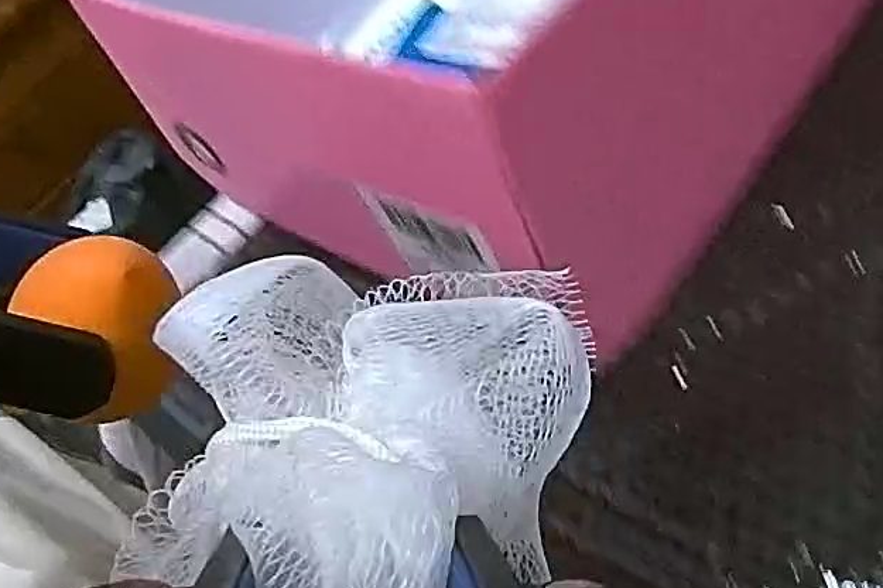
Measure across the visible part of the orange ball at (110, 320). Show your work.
Physical size ≈ 3.8 cm
Endpoints: (55, 248), (164, 390)
Size in the image = √((164 - 55)² + (390 - 248)²) = 179 px
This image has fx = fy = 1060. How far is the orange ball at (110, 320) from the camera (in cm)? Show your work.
Distance from the camera = focal length · physical size / size in the image = 1060 · 3.8 / 179 = 22.5 cm
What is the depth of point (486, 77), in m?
0.220
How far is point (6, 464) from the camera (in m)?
0.838
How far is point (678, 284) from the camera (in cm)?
30.2
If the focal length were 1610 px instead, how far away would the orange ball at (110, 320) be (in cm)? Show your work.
Distance from the camera = focal length · physical size / size in the image = 1610 · 3.8 / 179 = 34.2 cm
